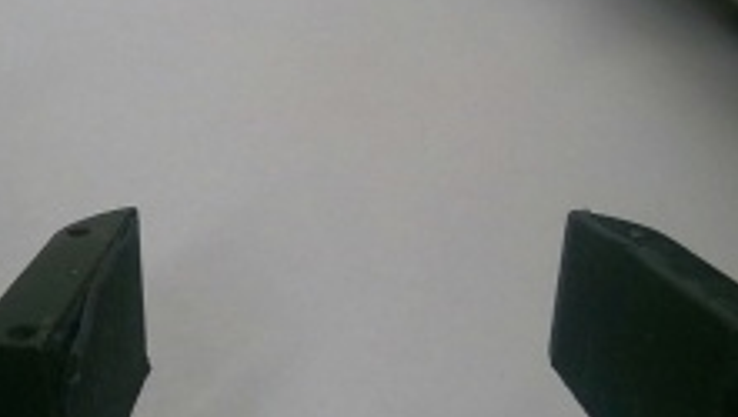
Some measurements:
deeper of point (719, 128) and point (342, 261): point (719, 128)
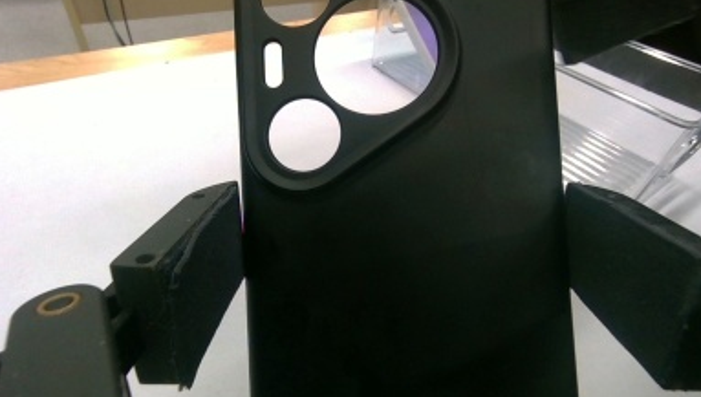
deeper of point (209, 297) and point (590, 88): point (590, 88)
